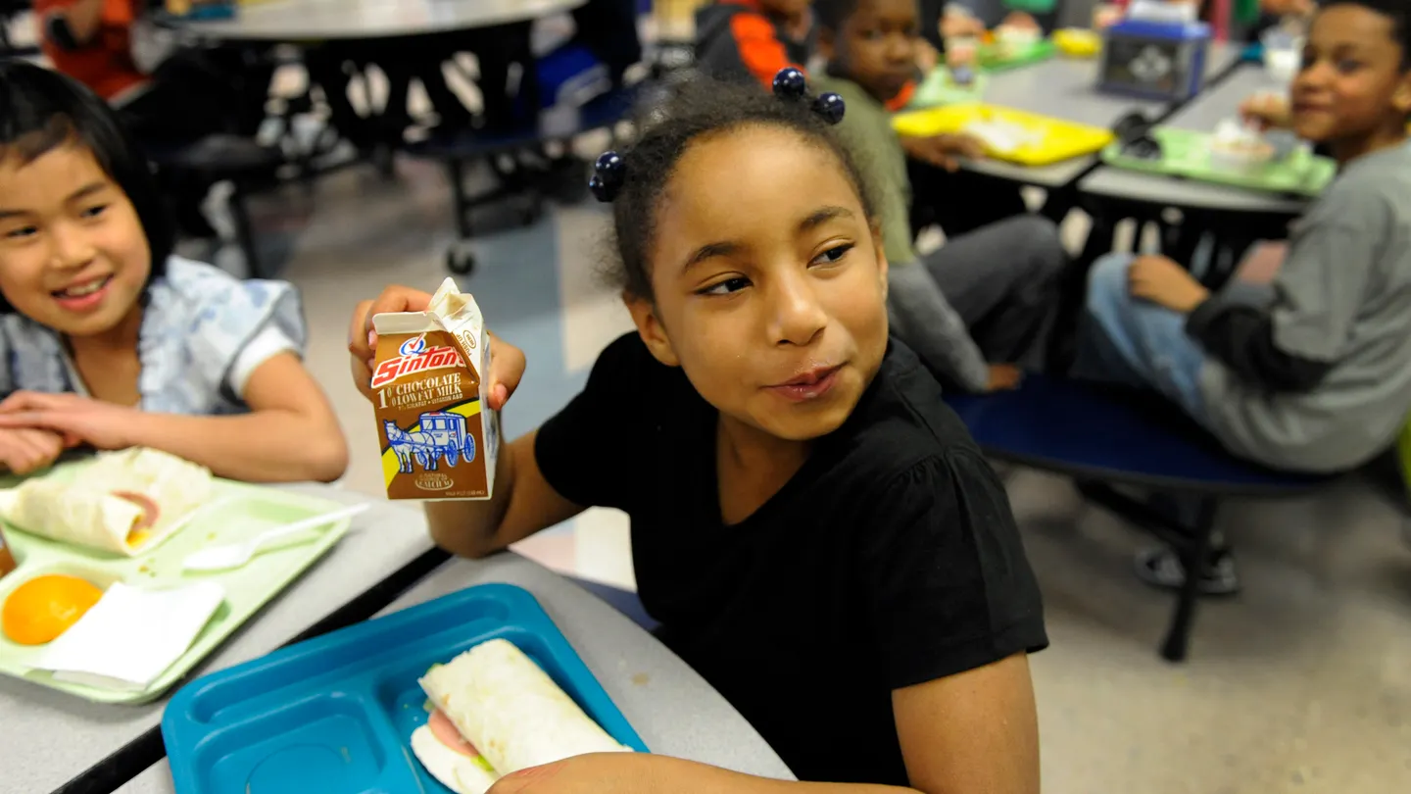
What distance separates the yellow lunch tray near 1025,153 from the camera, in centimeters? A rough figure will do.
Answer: About 159 cm
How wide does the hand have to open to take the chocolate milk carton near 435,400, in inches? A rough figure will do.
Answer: About 2 in
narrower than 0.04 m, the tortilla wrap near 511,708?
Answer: No
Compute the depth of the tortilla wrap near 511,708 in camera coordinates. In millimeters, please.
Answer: About 693 mm
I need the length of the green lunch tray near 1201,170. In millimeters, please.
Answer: About 286 mm
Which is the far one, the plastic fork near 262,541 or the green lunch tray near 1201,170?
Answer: The green lunch tray
